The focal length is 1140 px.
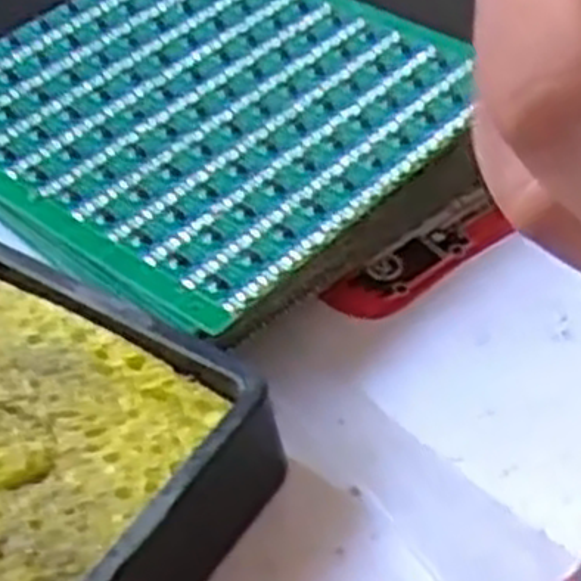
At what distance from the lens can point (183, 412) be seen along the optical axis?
19.0cm

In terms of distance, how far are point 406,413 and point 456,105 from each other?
68 mm

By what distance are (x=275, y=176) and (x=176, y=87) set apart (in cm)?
3.8

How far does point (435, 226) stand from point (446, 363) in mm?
37

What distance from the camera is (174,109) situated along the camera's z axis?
24.1cm

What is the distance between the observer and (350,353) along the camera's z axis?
8.52 inches

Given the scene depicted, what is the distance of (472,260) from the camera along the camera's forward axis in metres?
0.233

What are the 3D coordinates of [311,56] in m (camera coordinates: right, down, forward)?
(0.005, -0.051, 0.253)

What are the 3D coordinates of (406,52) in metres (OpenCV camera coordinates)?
(0.025, -0.051, 0.250)

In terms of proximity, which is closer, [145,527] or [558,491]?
[145,527]

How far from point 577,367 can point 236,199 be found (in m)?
0.072

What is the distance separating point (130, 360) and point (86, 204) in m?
0.043

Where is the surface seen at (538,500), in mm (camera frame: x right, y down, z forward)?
(42, 36, 189)

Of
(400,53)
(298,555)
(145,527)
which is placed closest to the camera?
(145,527)

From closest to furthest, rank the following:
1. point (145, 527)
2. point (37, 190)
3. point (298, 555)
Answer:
point (145, 527)
point (298, 555)
point (37, 190)

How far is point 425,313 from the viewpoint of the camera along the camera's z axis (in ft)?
0.735

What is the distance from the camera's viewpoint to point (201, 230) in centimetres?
21.4

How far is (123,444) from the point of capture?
187mm

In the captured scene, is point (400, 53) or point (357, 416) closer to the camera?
point (357, 416)

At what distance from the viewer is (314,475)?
0.198 metres

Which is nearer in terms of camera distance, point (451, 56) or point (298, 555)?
point (298, 555)

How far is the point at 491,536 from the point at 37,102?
0.132m

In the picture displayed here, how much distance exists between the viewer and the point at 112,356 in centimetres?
19.4
